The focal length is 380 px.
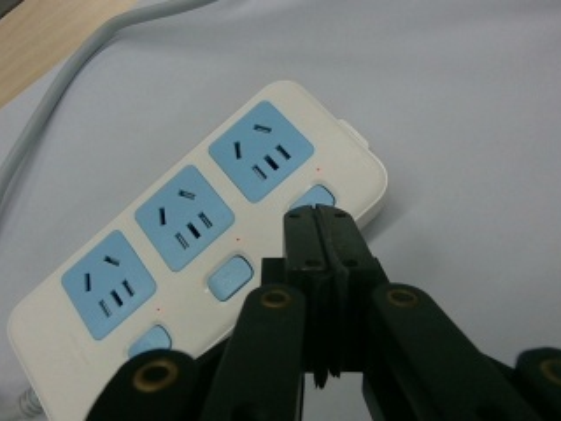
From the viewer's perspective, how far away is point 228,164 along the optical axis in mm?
160

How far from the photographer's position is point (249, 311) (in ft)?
0.223

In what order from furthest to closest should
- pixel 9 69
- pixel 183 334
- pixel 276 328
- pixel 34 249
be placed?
pixel 9 69 > pixel 34 249 > pixel 183 334 > pixel 276 328

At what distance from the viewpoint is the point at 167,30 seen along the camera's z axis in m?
0.225

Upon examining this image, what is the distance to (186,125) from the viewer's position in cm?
20.6

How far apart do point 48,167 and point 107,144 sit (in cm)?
3.9

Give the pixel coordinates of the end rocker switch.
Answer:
(312, 197)

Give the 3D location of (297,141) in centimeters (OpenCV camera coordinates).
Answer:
(0.7, -2.8, 15.6)

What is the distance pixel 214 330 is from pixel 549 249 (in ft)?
0.453

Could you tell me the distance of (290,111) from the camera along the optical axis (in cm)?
16.1

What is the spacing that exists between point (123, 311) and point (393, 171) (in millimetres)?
131

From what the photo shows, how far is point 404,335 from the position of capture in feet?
0.200

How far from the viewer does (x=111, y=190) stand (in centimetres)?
20.5

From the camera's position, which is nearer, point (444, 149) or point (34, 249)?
point (444, 149)

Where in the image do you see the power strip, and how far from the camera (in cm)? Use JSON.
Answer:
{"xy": [202, 218], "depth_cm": 15.7}

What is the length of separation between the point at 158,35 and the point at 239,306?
17.1 centimetres

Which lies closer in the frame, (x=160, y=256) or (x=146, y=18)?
(x=160, y=256)

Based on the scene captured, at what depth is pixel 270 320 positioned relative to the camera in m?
0.066

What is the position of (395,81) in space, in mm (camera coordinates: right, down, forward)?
(56, -63, 186)
